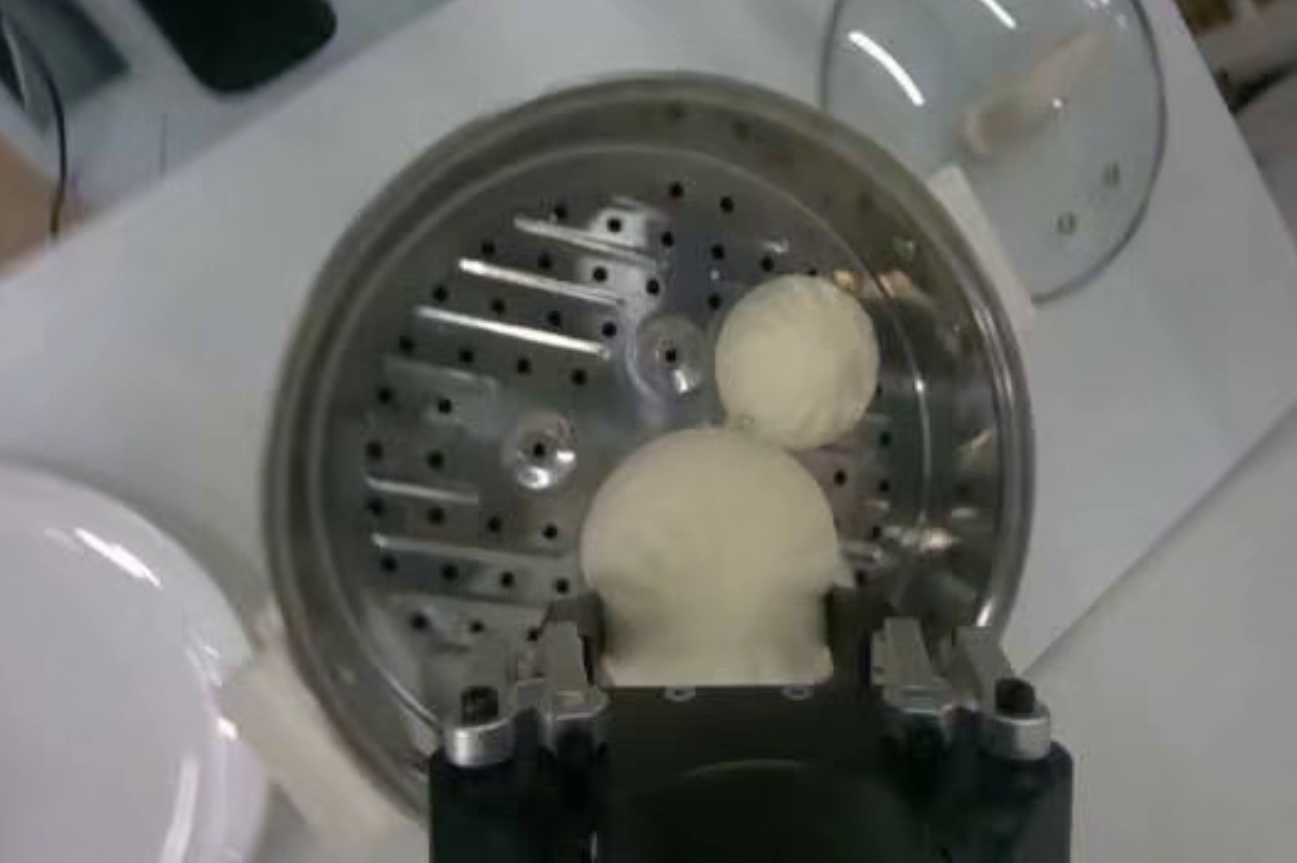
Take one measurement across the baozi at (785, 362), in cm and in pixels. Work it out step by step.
Actual span ≈ 7.0 cm
Endpoints: (716, 362), (879, 362)
Span in the image = 879 − 716 = 163 px
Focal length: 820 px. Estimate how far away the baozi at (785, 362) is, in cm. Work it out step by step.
Distance = focal length × actual span ÷ span in the image = 820 × 7.0 ÷ 163 = 35.2 cm
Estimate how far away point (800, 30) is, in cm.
55.0
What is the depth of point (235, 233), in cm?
45.8
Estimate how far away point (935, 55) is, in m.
0.57
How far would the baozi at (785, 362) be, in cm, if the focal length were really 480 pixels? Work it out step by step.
Distance = focal length × actual span ÷ span in the image = 480 × 7.0 ÷ 163 = 20.6 cm
